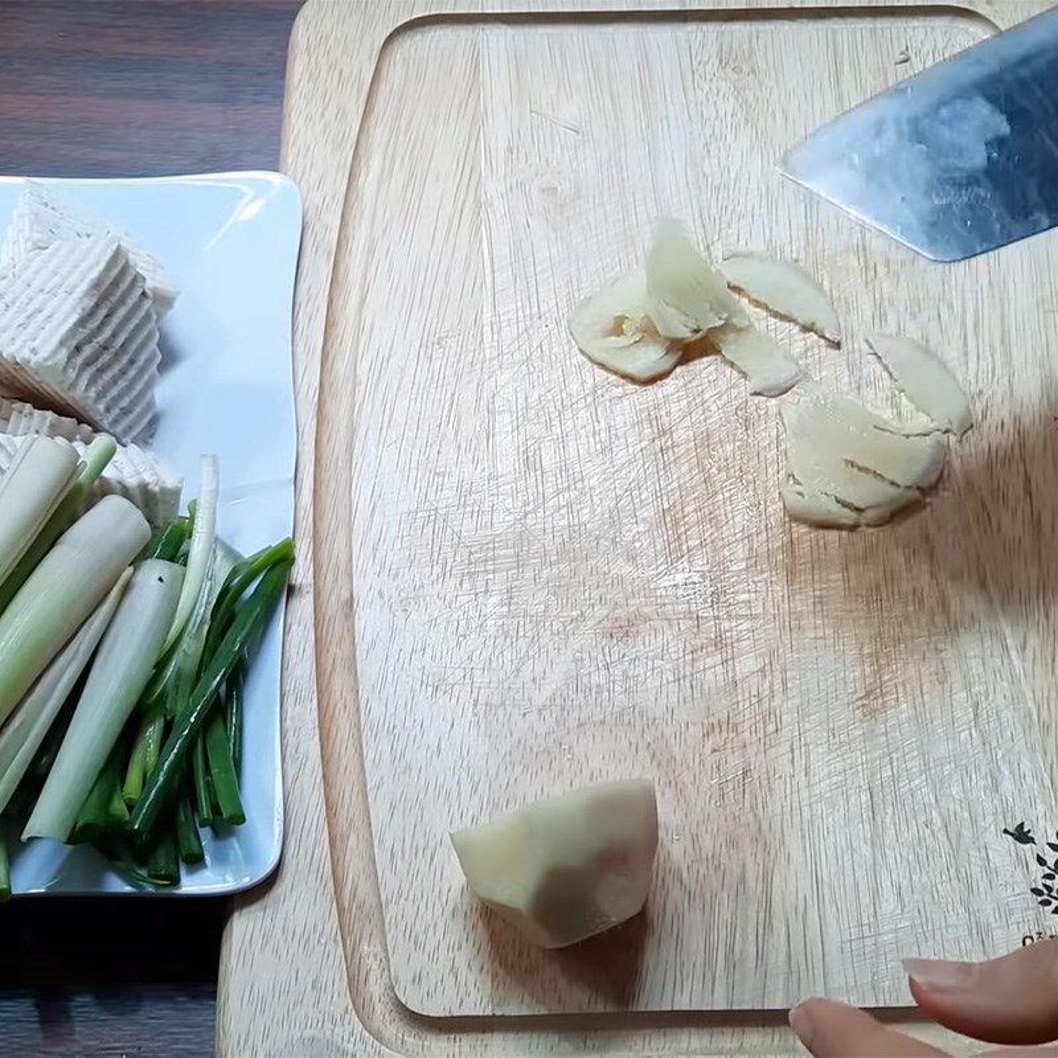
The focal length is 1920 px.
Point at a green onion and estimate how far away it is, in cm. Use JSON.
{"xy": [208, 694], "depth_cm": 41.5}
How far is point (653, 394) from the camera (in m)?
0.473
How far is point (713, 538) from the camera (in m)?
0.454
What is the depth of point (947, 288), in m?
0.488
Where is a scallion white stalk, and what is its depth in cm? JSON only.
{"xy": [107, 696], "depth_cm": 40.8}
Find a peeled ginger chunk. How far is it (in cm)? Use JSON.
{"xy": [565, 861], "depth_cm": 39.8}
